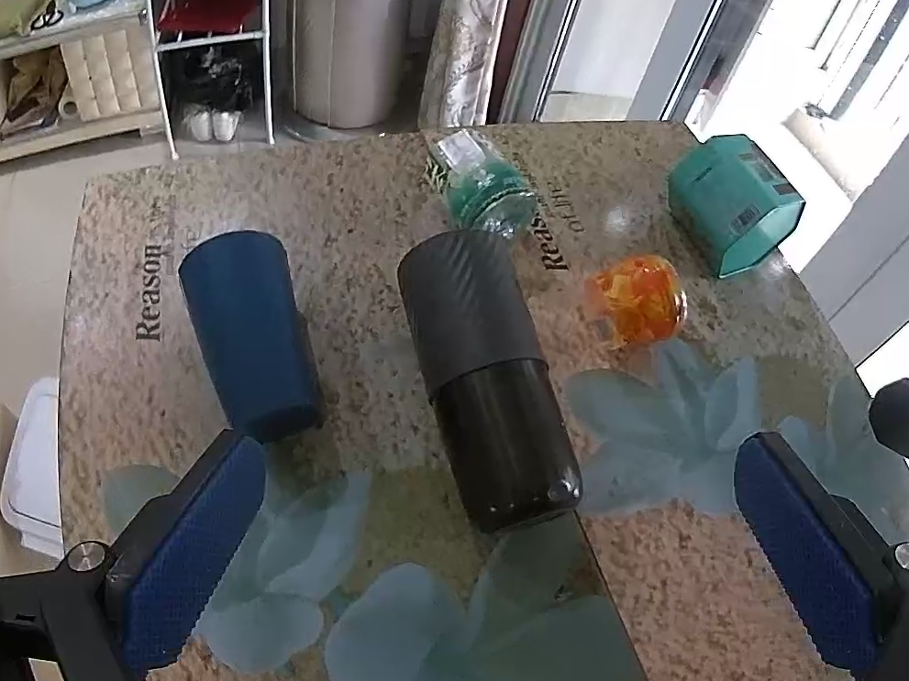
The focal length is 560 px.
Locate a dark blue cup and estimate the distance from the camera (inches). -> (250,335), 11.3 inches
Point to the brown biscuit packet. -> I don't see any brown biscuit packet in this image.
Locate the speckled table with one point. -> (704,583)
